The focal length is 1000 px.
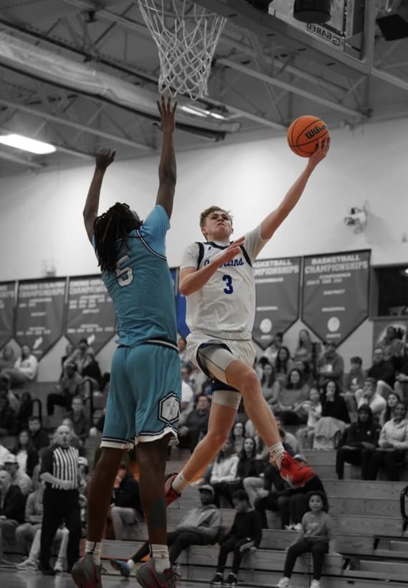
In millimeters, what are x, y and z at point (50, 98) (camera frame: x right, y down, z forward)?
(-3907, -4974, 25547)

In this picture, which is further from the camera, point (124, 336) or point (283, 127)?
point (283, 127)

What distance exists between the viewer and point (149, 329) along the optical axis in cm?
611

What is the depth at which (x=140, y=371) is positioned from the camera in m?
6.03

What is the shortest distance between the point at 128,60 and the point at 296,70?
451 cm

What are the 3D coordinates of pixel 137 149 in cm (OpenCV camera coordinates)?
(-173, -378, 2628)

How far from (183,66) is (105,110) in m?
14.9

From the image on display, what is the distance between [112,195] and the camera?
26.3 m

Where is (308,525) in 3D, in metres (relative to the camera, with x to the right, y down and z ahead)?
(1.50, 3.30, 14.32)

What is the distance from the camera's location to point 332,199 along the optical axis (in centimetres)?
2288

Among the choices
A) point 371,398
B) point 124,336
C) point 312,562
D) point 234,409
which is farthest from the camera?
point 371,398

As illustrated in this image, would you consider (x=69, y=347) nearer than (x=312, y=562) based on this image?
No

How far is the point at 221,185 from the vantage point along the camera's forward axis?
81.2 ft

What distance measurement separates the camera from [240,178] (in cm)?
2448

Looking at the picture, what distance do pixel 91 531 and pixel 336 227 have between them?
1733 centimetres

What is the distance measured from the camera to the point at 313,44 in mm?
8664

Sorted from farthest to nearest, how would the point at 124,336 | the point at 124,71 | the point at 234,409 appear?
1. the point at 124,71
2. the point at 234,409
3. the point at 124,336

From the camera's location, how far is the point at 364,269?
2217cm

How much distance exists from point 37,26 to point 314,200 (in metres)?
7.26

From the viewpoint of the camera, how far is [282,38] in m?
8.45

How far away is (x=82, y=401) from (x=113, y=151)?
1605cm

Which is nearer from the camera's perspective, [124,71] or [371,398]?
[371,398]

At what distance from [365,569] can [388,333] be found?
669 centimetres
